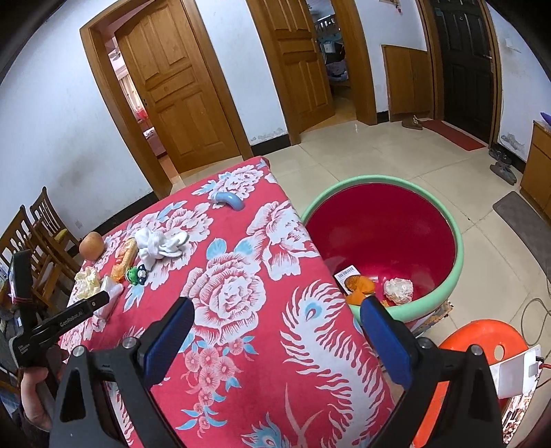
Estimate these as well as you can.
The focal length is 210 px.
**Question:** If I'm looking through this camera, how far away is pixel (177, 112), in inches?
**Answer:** 63

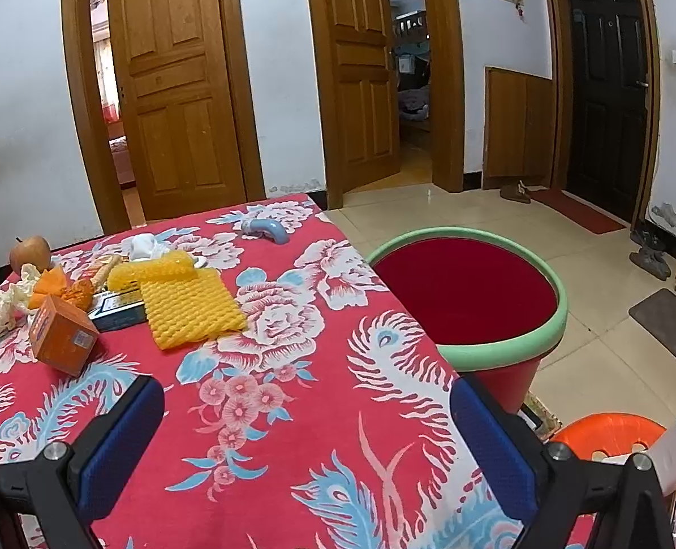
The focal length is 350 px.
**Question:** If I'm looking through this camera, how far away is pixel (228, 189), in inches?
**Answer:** 80

